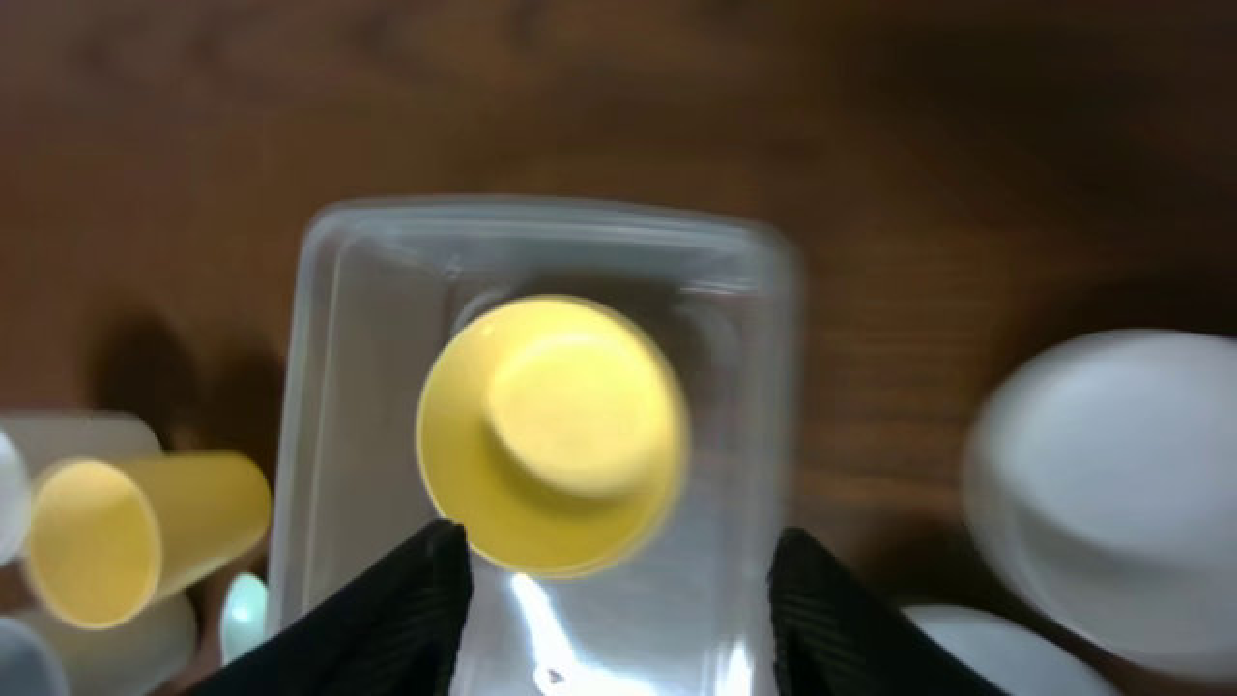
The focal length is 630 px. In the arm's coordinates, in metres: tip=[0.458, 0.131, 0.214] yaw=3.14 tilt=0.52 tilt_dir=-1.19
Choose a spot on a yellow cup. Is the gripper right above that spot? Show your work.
Yellow cup: at (101, 573)
Spot straight below the gripper: (710, 440)
Error right in the image ≈ -0.287 m
Error up in the image ≈ -0.064 m
Image right, in the arm's axes = (cos(yaw), sin(yaw)) = (cos(3.14), sin(3.14)) = (-1.000, 0.002)
Image up, in the arm's axes = (-sin(yaw), cos(yaw)) = (-0.002, -1.000)
Move = error right * image right + error up * image up = -0.287 * (-1.000, 0.002) + (-0.064) * (-0.002, -1.000) = (0.287, 0.063) m
Target = tip + move = (0.458, 0.131) + (0.287, 0.063) = (0.745, 0.194) m
Distance to move = sqrt(0.287^2 + 0.063^2) = 0.294 m
Lined up (within 0.02 m)? 0.294 >= 0.02, so no
